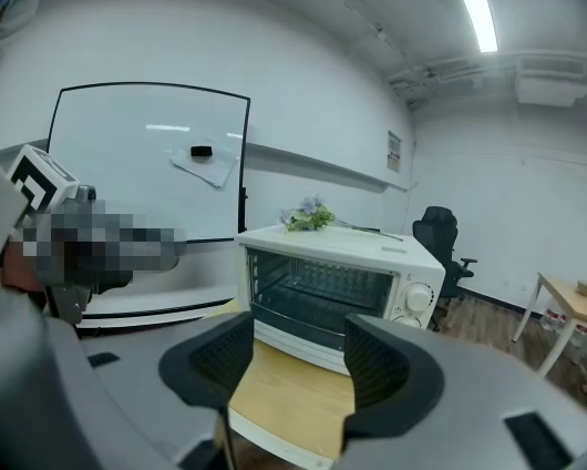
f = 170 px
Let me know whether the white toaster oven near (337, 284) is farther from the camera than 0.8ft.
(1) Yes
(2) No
1
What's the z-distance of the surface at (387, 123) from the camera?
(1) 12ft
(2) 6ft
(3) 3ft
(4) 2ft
2
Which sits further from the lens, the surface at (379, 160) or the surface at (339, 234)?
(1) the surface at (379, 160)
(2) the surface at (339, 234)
1
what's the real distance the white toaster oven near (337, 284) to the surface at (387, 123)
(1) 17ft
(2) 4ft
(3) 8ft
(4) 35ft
3
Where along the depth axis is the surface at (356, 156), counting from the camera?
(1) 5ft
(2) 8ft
1
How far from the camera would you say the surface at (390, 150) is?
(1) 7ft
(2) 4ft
1
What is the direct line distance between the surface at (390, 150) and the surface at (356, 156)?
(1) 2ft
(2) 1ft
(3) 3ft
3
